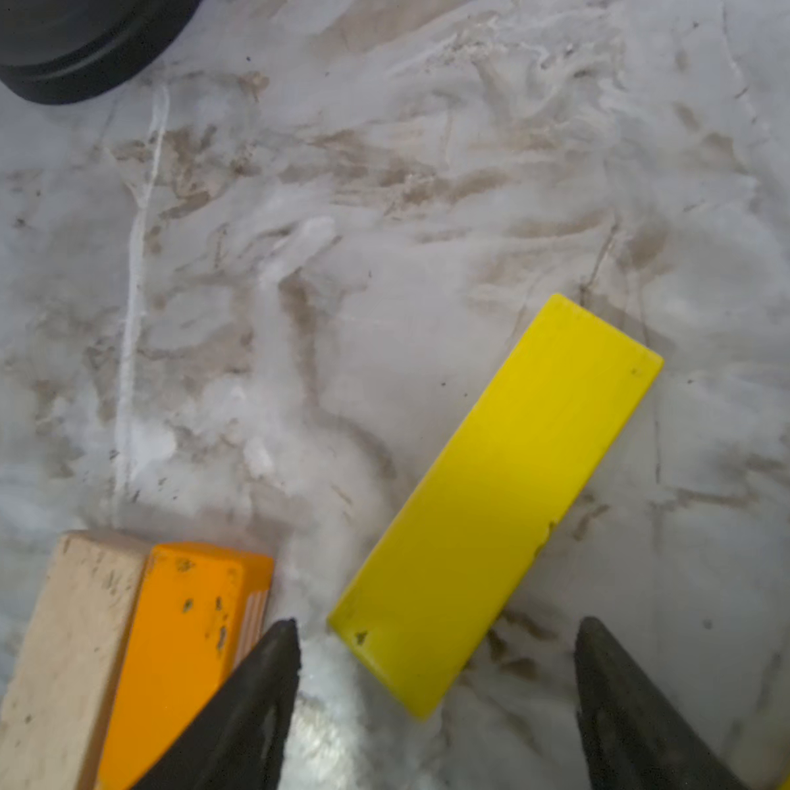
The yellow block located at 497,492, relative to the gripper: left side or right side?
right
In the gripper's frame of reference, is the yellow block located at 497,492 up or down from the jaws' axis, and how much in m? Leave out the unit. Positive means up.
0.025
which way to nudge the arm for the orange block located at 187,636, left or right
left
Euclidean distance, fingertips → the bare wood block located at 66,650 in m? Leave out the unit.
0.097
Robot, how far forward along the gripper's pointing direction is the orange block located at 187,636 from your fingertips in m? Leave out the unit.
0.007
